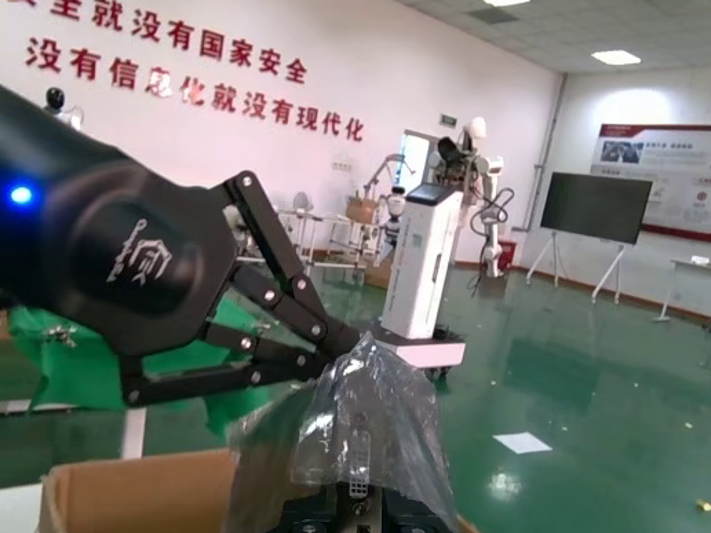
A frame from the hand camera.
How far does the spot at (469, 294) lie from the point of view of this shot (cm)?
621 centimetres
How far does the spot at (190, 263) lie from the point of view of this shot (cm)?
22 centimetres
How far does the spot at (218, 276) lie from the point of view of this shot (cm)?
23 centimetres
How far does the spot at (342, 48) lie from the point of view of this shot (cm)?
643 centimetres
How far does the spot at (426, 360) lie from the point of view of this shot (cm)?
327 centimetres
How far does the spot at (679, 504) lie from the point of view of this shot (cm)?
237 centimetres
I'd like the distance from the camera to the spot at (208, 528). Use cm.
49 centimetres
